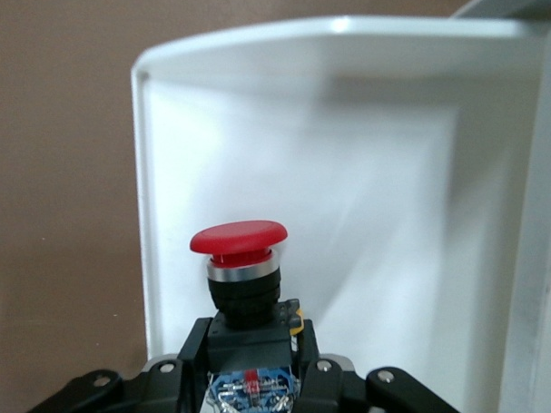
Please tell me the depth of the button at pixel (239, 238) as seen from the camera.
13.2cm
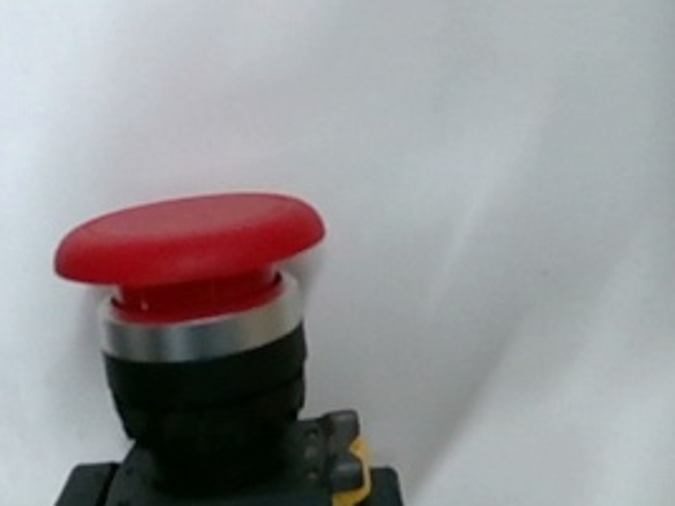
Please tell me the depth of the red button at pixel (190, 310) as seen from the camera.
13.4cm
